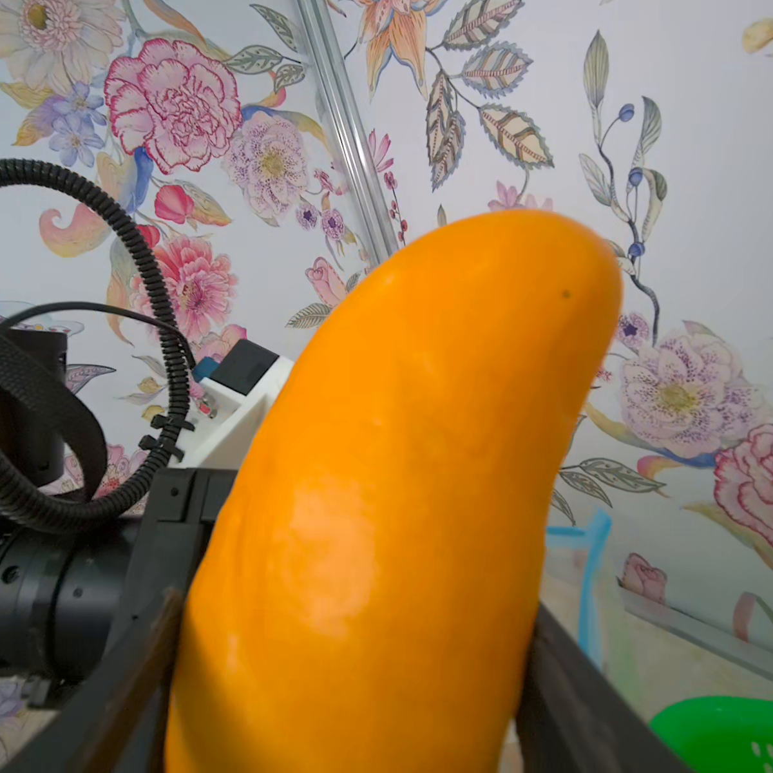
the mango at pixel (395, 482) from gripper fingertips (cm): 4.4
